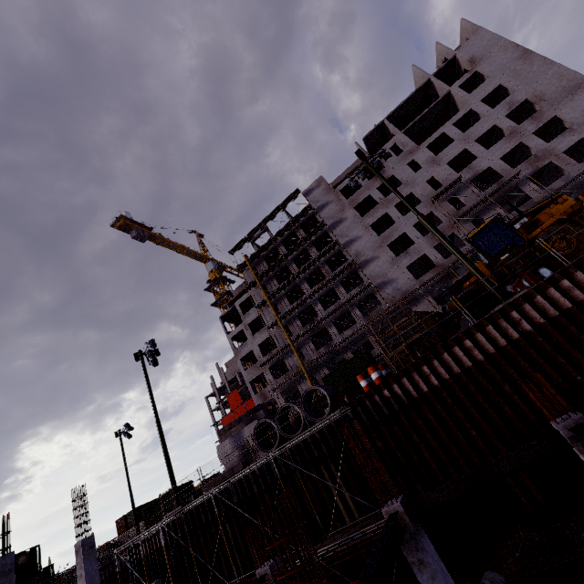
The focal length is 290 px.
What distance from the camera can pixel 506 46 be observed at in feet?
122

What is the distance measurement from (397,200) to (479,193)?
9.44 meters

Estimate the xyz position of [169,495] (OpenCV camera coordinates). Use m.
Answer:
(-12.16, 20.20, 28.92)

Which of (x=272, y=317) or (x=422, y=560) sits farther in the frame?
(x=272, y=317)

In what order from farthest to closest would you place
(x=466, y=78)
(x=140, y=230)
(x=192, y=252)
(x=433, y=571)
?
(x=192, y=252)
(x=140, y=230)
(x=466, y=78)
(x=433, y=571)

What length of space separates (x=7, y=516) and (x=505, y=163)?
47.8m

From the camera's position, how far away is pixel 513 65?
36.3m

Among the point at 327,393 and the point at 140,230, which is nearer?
the point at 327,393

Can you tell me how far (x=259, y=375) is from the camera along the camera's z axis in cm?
4631

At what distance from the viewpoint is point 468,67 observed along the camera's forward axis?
40094 millimetres

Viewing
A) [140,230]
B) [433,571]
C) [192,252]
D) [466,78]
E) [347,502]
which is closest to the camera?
[433,571]

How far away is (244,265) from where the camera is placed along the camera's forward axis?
4919cm

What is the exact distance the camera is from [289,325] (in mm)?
43531

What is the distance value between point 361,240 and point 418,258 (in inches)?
314

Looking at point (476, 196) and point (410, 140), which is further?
point (410, 140)

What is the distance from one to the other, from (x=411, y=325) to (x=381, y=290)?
81.4 ft

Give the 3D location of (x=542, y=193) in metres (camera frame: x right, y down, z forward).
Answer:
(27.40, -10.73, 31.94)

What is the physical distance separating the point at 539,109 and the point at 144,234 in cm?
6282

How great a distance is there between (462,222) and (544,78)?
19.0 m

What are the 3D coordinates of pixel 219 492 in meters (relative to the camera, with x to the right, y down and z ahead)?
(-3.98, 11.00, 16.03)

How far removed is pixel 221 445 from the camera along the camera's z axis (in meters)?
20.5

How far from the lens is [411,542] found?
780 centimetres

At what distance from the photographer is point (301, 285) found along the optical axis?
44.1 metres
